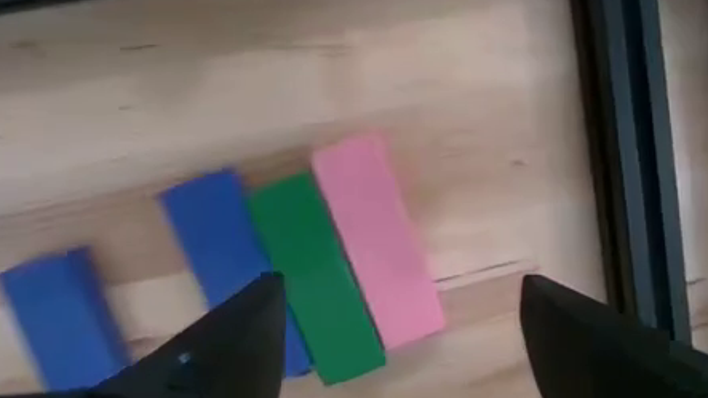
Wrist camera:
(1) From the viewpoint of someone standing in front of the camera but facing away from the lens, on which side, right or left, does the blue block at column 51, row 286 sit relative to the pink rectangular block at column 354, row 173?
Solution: left
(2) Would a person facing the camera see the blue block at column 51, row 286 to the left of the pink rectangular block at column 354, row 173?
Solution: no
